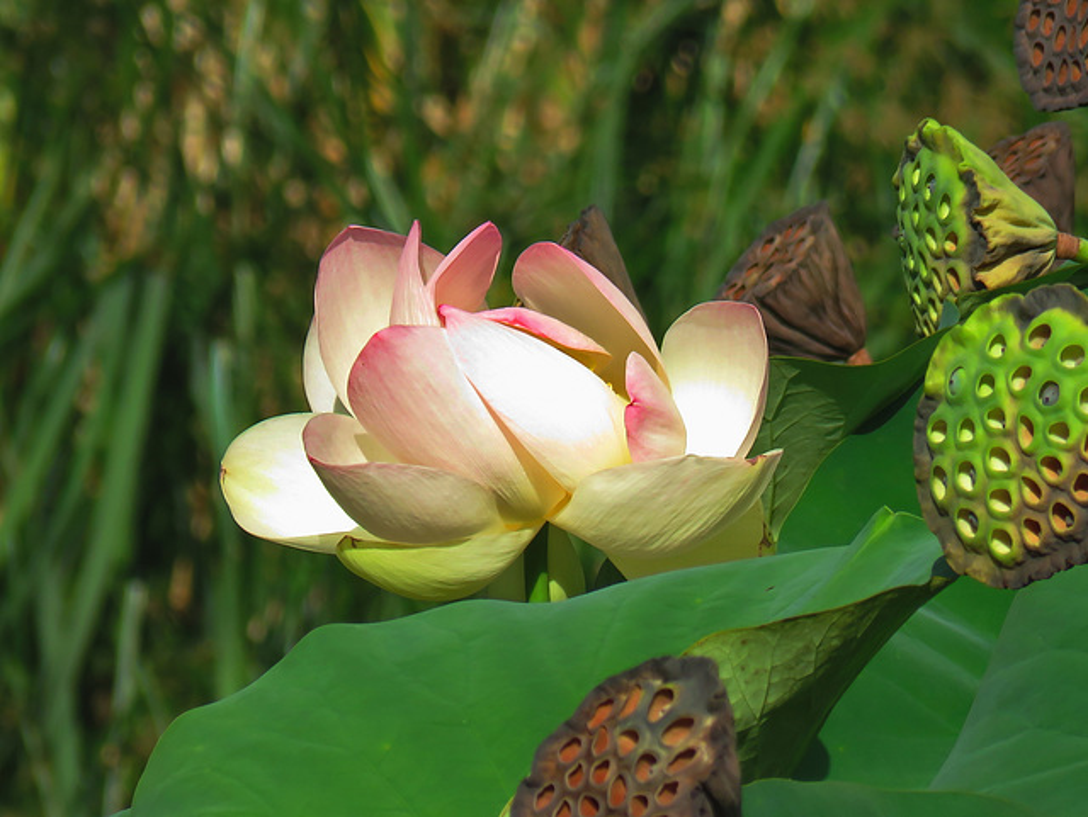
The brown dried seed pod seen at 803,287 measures seven centimetres across.
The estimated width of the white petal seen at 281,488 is six centimetres.
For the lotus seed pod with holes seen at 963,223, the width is seven centimetres.
